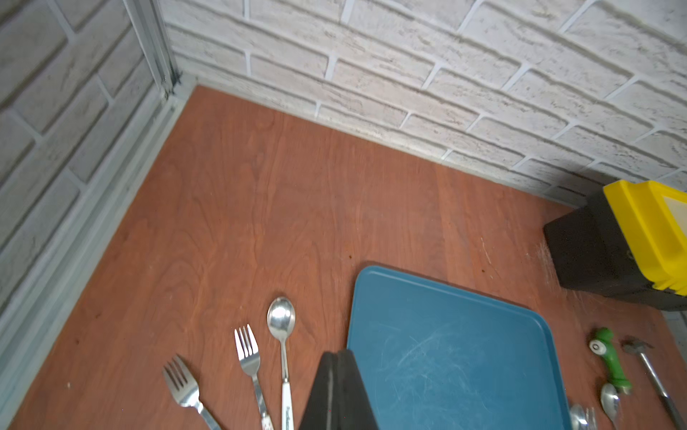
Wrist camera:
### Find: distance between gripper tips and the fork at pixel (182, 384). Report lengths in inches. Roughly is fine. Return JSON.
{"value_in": 11}

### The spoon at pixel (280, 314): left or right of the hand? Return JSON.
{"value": "left"}

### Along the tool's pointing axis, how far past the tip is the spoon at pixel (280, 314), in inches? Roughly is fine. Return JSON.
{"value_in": 6}

